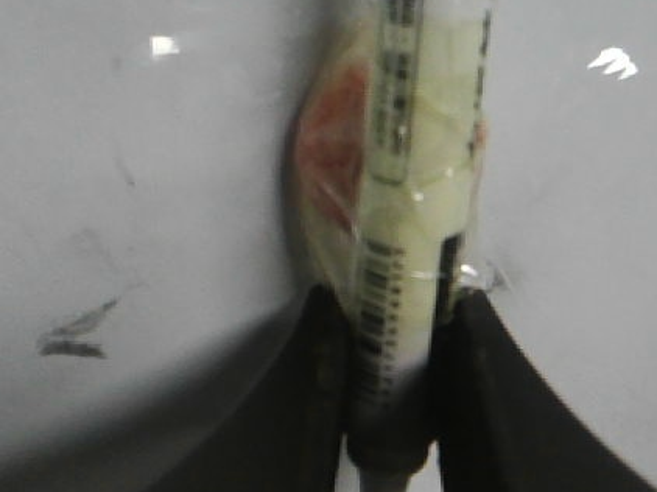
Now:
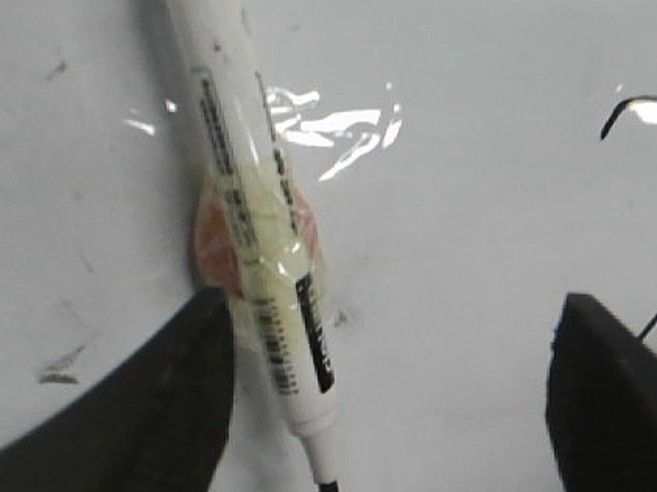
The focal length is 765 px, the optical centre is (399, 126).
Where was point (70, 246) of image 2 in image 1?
[100, 145]
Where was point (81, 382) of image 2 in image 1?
[110, 356]
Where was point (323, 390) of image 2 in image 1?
moved
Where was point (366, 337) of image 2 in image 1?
[518, 313]
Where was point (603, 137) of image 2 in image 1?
out of view
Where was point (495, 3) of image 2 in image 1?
out of view
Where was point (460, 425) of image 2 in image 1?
[624, 440]
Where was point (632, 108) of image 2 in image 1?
out of view
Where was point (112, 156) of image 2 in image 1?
[174, 3]
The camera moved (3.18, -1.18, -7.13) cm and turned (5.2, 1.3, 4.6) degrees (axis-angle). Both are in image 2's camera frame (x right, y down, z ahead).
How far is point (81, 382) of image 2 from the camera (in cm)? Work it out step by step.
Same point in image 1: (110, 356)
Lens distortion: small
With the camera's turn undone = (110, 356) rotated by (-5.2, -1.3, -4.6) degrees = (103, 461)
Shift in y = 461 − 382 = 79 px
Pixels from centre = 461 − 126 = 335 px
Depth = (focal length × move down − pixels from centre × move ahead) ÷ shift = (765 × (-1.18) − 335 × (-7.13)) ÷ 79 = (-902.7 − (-2388.55)) ÷ 79 = 1485.85 ÷ 79 = 18.8 cm
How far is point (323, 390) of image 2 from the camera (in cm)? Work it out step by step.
Same point in image 1: it moved, so can't triangulate
Depth by eye ≈ 18.4 cm
